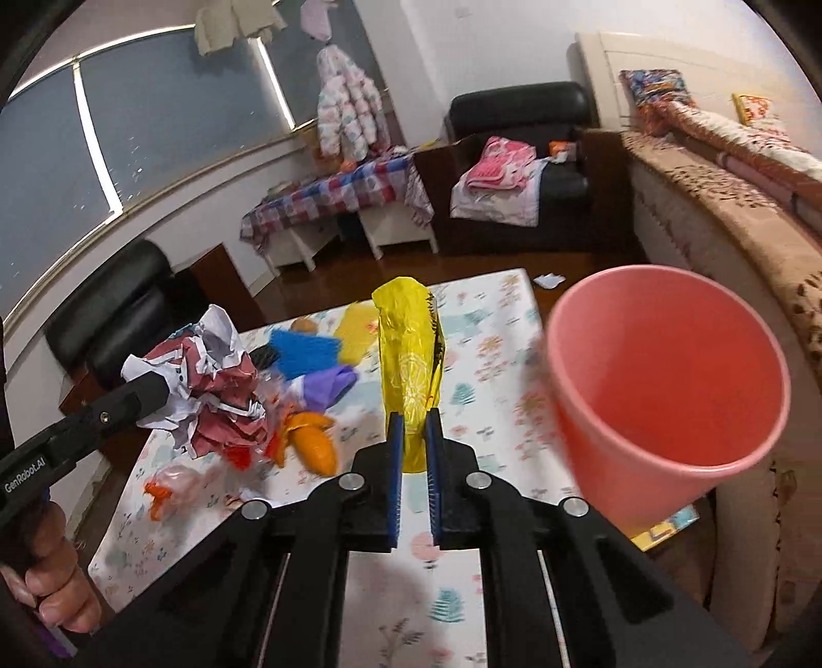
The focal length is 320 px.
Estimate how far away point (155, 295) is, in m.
1.138
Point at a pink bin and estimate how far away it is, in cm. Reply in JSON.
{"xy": [668, 380], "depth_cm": 27.6}
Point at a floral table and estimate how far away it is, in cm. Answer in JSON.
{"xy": [483, 339], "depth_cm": 29.6}
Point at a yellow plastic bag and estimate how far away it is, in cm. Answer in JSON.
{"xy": [411, 349], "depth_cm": 14.2}
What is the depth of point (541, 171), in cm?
111.6
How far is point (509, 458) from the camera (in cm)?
19.8
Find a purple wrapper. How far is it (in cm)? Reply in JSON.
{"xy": [329, 385], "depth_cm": 27.1}
